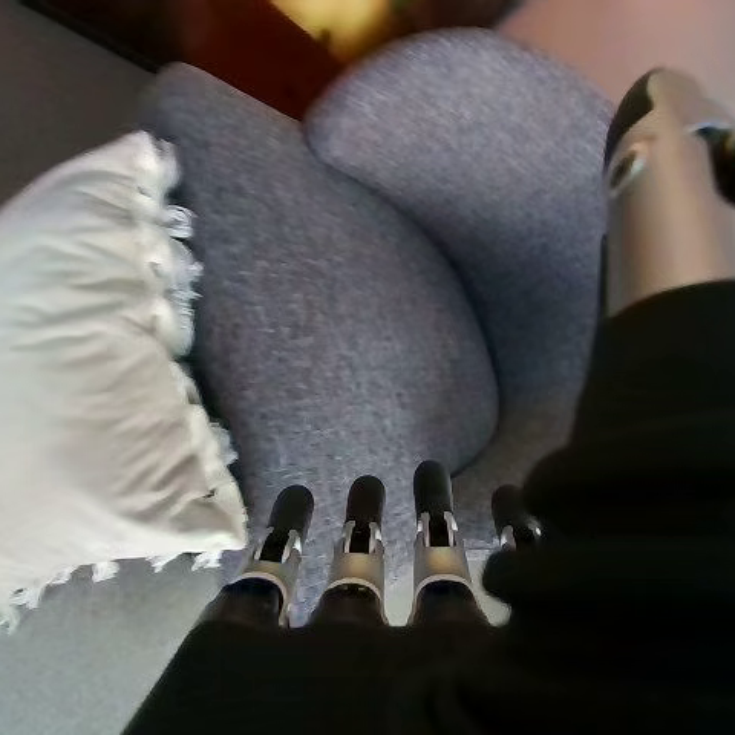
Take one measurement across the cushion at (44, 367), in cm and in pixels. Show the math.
Actual span: about 32.8 cm
Edges: (13, 198), (82, 566)
Apparent span = sqrt((82 - 13)^2 + (566 - 198)^2) = 374 px
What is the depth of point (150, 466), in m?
0.386
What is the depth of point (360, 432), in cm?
52.3
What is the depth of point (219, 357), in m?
0.473
